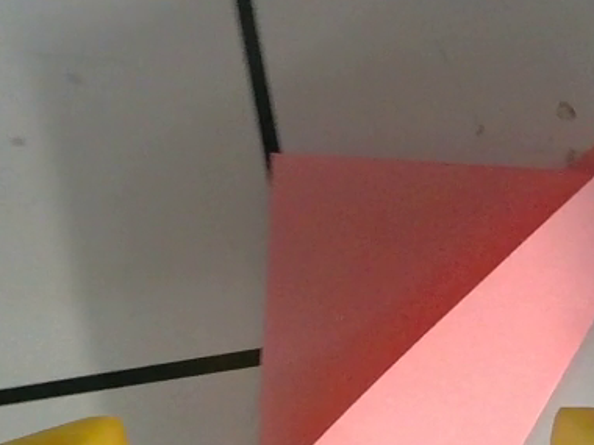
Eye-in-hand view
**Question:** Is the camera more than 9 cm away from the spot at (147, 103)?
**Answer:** Yes

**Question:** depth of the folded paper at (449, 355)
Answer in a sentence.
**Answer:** Its depth is about 12.6 cm.

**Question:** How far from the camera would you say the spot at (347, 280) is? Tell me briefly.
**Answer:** Looks like 13.2 cm.

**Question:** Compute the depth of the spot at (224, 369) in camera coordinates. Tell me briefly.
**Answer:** Estimated at 13.9 cm.

